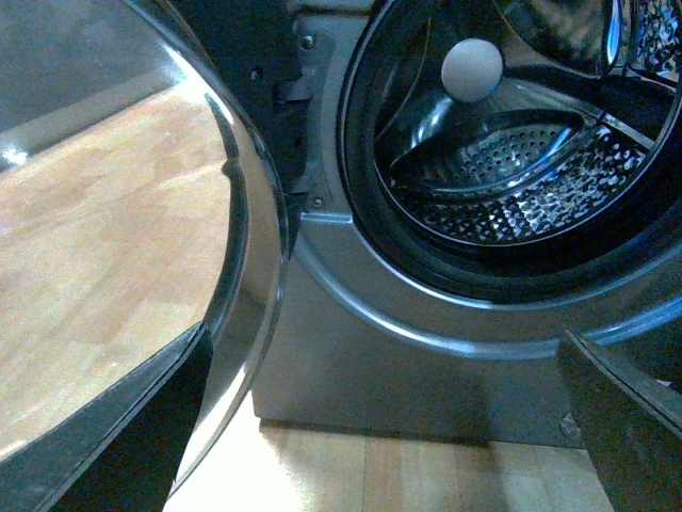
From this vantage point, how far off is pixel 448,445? 64 cm from the camera.
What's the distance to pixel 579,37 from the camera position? 69 cm, roughly.
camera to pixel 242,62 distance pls Close to 26 cm.
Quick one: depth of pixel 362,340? It's about 53 cm away.
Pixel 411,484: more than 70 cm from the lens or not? Nope.
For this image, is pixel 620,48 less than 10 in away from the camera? Nope.
